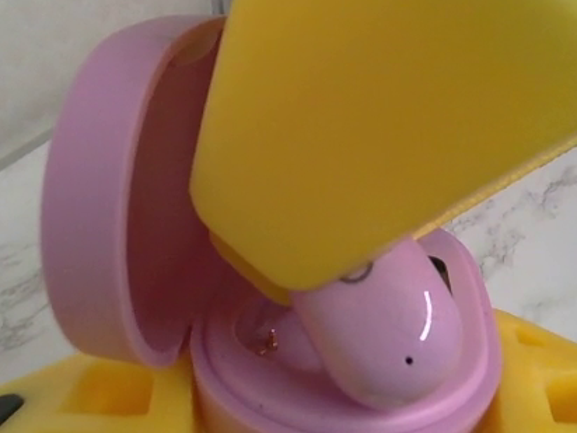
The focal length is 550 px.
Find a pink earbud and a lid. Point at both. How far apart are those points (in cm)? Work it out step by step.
Pink earbud: at (383, 325), depth ≈ 5.0 cm
Lid: at (115, 259), depth ≈ 4.6 cm
Difference across the image ≈ 2.4 cm
Depth difference = 5.0 - 4.6 = 0.4 cm
Total distance = √(difference across the image² + depth difference²) = √(2.4² + 0.4²) = 2.4 cm
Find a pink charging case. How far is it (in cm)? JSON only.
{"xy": [143, 293], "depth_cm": 6.7}
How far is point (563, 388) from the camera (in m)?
0.066
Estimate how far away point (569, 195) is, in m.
0.563
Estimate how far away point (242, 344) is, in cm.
6.4
